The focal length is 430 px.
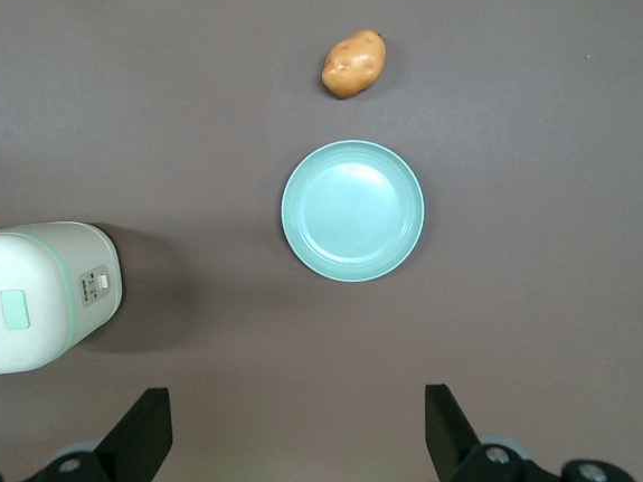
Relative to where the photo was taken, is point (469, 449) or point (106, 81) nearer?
point (469, 449)

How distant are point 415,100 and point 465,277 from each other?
26.7 cm

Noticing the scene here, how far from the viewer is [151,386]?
2.227ft

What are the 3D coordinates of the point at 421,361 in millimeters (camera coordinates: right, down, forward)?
(152, 184, 655)

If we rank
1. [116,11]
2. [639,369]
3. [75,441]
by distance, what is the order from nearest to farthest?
[116,11]
[639,369]
[75,441]

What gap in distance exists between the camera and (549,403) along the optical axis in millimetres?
659

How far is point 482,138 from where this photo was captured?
59.9 centimetres

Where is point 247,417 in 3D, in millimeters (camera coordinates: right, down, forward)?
(-116, 278, 681)

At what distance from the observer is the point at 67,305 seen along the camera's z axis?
0.50 meters

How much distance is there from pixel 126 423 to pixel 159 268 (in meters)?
0.56

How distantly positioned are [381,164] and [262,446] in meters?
0.48

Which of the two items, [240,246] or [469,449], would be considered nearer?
[469,449]

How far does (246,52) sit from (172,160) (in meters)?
0.18

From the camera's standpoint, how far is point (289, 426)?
2.235 ft

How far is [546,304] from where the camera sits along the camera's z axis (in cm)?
63.4

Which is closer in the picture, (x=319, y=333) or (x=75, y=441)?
(x=319, y=333)

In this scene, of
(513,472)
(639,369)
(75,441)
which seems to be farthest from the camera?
(75,441)

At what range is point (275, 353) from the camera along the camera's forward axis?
0.66 meters

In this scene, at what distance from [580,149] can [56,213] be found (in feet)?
2.51

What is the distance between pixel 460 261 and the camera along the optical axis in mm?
629

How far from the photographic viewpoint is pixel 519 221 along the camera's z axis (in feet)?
2.02

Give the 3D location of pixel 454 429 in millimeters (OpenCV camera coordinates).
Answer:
(33, 47, 108)

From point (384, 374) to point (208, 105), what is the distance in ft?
1.55
